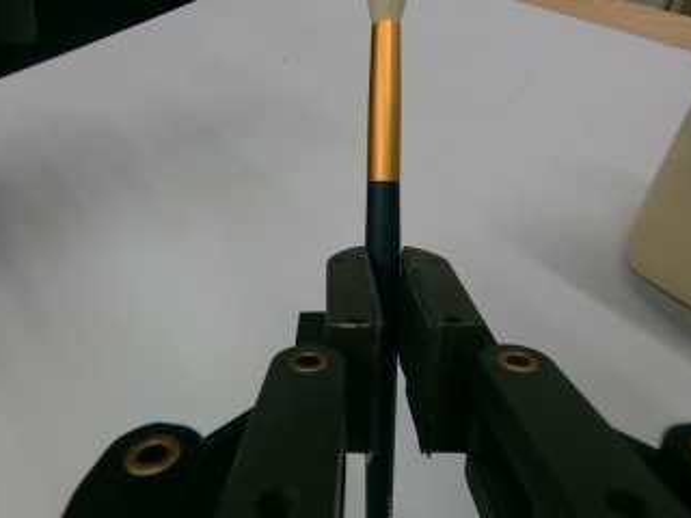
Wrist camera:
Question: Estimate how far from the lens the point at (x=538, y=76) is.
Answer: ~33.5 centimeters.

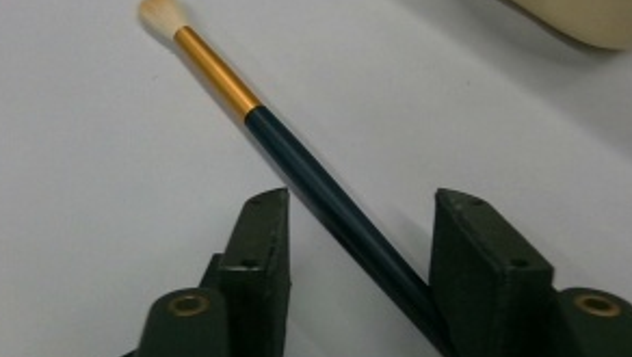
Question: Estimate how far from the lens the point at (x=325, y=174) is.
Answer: ~11.7 centimeters.

